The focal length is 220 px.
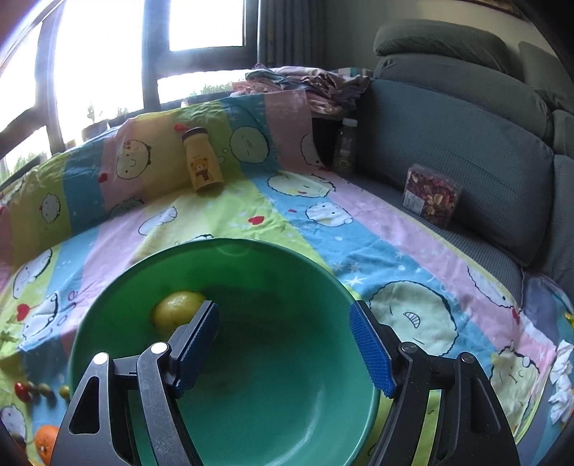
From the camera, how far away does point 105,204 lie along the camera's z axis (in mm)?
389

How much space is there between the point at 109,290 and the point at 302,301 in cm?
16.3

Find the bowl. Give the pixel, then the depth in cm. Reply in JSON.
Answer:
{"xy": [273, 358], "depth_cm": 17.3}

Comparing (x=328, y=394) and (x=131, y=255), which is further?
(x=131, y=255)

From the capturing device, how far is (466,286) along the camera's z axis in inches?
9.46

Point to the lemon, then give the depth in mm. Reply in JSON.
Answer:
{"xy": [178, 310], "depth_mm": 158}

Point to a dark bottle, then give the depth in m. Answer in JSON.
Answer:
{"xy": [345, 145], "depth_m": 0.535}

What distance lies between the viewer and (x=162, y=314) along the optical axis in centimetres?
15.9

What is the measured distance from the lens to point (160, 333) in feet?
0.54

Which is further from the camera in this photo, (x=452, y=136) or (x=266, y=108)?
(x=266, y=108)

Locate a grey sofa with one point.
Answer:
[466, 125]

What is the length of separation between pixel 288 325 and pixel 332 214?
24.0cm

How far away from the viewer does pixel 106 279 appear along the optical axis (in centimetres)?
23.6

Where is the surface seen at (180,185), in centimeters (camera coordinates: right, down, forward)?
(-24.1, -13.7, 45.5)

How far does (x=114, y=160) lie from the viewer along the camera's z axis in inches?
14.70

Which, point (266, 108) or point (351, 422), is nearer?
point (351, 422)

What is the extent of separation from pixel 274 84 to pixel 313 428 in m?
0.73

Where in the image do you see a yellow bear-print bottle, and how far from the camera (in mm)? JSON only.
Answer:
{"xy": [201, 161], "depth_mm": 411}

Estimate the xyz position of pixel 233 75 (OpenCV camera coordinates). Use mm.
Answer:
(-319, -1040, 1034)

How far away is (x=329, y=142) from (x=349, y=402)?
61.8 centimetres

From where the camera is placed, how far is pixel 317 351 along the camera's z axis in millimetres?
164

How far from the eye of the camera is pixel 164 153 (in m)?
0.42

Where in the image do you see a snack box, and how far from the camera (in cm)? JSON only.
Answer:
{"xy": [431, 195], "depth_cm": 37.1}
